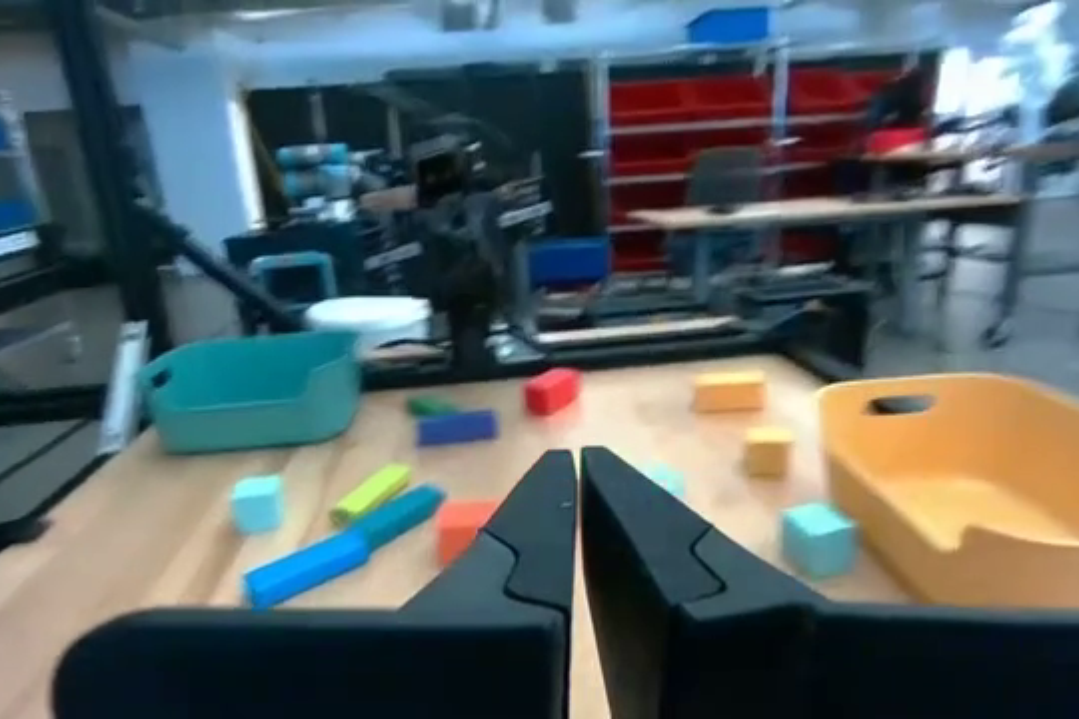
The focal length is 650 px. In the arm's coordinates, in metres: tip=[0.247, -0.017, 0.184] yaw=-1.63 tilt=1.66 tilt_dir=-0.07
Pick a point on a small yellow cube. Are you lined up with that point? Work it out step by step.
Small yellow cube: at (768, 446)
Spot straight below the gripper: below the picture
Error right in the picture ≈ 0.173 m
Error up in the picture ≈ 0.359 m
Picture right, in the arm's axes = (cos(yaw), sin(yaw)) = (cos(-1.63), sin(-1.63)) = (-0.059, -0.998)
Picture up, in the arm's axes = (-sin(yaw), cos(yaw)) = (0.998, -0.059)
Move = error right * picture right + error up * picture up = 0.173 * (-0.059, -0.998) + 0.359 * (0.998, -0.059) = (0.348, -0.194) m
New position = tip + move = (0.247, -0.017) + (0.348, -0.194) = (0.595, -0.211) m
Distance to move = sqrt(0.348^2 + (-0.194)^2) = 0.398 m
Lined up (within 0.02 m)? 0.398 >= 0.02, so no
